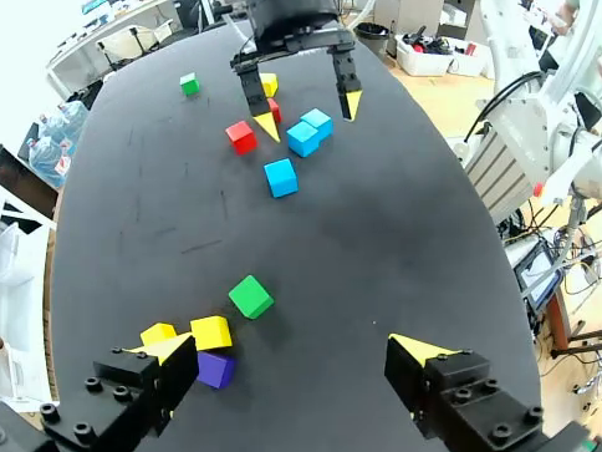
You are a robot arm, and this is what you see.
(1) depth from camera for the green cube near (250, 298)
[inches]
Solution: 9.7 in
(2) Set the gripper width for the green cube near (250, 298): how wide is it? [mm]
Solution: 32 mm
